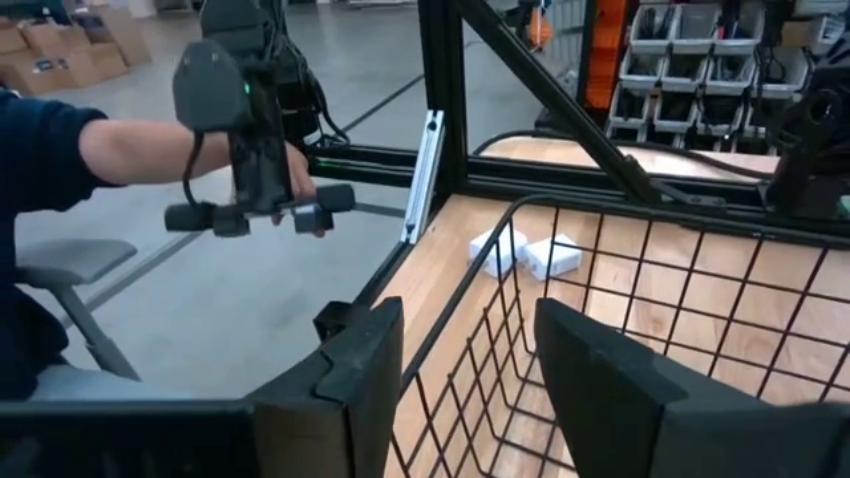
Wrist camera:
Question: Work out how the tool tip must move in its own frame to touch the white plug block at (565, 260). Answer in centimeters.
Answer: 12.4 cm right, 10.7 cm down, 28.4 cm forward

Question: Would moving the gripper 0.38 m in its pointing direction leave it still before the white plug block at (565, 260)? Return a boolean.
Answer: false

